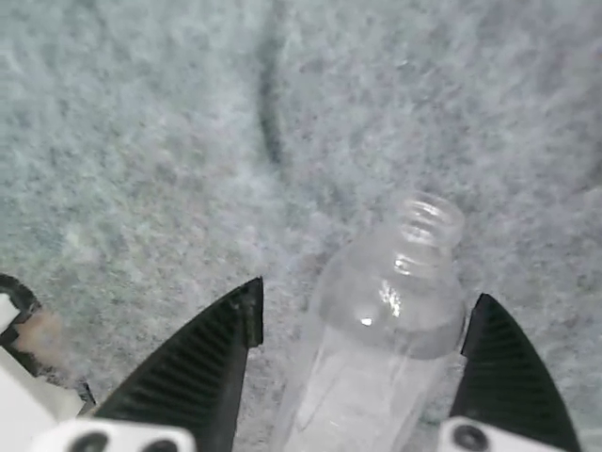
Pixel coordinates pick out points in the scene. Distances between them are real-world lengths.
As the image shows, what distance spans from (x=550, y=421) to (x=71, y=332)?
17.3cm

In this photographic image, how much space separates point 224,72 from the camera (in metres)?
0.116

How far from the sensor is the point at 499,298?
0.141 metres

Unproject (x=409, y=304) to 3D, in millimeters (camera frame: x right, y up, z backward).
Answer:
(34, -26, -144)

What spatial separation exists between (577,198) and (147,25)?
0.417 ft

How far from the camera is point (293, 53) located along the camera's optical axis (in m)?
0.111

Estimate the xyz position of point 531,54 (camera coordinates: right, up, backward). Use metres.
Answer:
(0.054, 0.042, -0.105)

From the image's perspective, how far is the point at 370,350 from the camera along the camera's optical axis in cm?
15.4

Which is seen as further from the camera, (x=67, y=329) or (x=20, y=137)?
(x=67, y=329)

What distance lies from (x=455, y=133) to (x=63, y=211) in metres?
0.130

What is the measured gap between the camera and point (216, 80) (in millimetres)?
117

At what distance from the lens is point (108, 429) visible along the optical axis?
0.239ft

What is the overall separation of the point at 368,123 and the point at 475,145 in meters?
0.030

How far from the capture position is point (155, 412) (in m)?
0.082

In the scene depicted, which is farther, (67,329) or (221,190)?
(67,329)

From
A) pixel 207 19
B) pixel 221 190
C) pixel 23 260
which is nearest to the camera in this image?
pixel 207 19

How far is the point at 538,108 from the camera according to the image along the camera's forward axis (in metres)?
0.110

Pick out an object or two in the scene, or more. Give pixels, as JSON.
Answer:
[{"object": "uncapped clear bottle", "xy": [381, 363]}]
